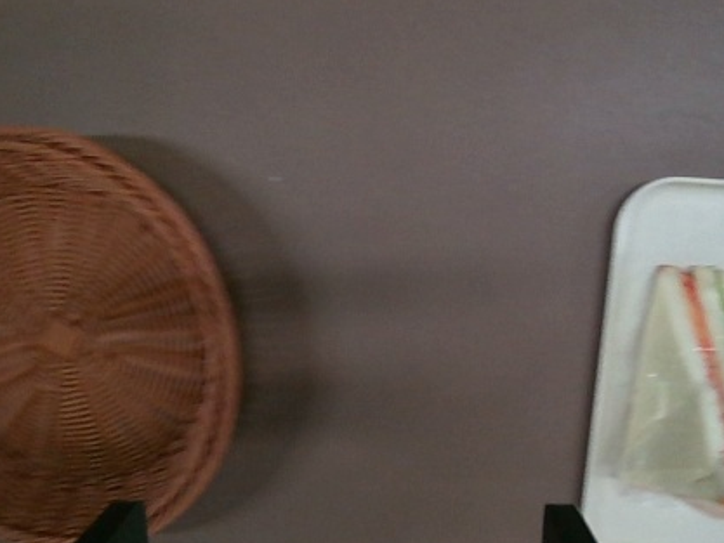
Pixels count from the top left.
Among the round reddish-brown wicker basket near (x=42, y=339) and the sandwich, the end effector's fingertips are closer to the sandwich.
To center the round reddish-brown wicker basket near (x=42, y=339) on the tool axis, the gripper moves 24.5 cm to the left and 3.2 cm down.
